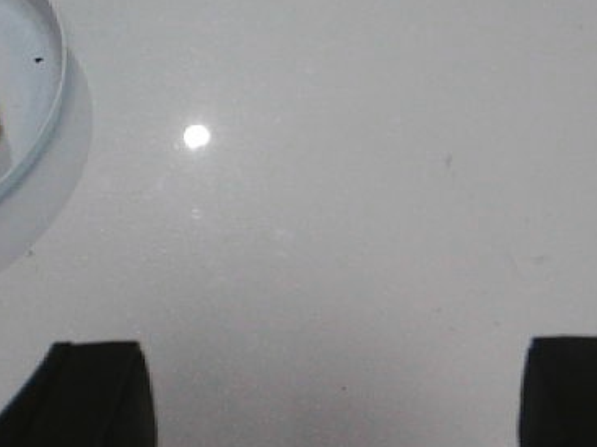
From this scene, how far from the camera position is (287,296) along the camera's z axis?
14.06 inches

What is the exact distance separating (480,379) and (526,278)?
0.164ft

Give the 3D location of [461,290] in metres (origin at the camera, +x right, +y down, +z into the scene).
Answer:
(0.072, 0.029, 0.353)

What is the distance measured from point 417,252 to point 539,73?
0.117m

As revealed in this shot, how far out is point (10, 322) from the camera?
362 millimetres

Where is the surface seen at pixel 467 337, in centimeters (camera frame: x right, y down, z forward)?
(7.2, 4.8, 34.4)

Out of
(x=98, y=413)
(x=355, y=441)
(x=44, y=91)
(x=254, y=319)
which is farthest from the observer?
(x=44, y=91)

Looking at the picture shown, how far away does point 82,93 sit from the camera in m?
0.412

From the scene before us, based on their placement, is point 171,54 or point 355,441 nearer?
point 355,441

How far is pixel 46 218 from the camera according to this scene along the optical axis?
0.382 m

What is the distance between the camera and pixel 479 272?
1.166 feet

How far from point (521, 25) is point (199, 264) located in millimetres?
207

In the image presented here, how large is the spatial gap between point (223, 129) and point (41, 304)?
0.387 ft

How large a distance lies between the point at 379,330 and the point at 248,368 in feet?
0.192

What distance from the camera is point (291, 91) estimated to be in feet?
1.322

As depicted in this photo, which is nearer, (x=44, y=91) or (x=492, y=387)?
(x=492, y=387)

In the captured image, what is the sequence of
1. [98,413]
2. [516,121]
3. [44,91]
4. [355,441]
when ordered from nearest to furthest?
[98,413] → [355,441] → [516,121] → [44,91]

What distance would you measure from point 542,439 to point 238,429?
24.7cm

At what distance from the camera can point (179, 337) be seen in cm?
35.3

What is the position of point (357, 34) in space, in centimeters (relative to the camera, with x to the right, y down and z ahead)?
(3.1, -9.9, 41.6)

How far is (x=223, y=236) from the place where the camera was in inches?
14.62

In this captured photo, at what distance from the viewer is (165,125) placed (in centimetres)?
40.0

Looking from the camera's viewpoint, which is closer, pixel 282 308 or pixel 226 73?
pixel 282 308
